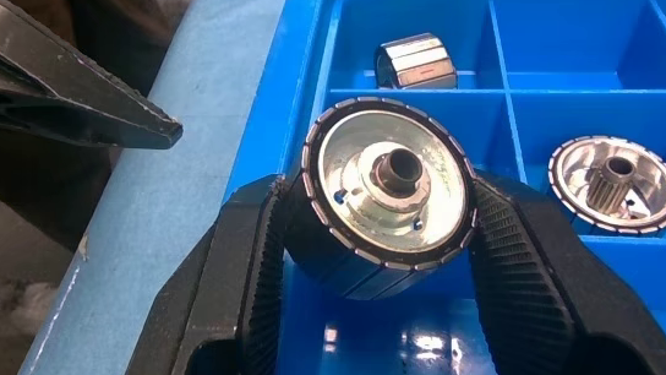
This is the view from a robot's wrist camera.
### How wide is the metal roller at pixel (382, 204) from the gripper's point of view?
3.4cm

### Give me the range from the camera to the metal roller at pixel (382, 204).
8.7cm

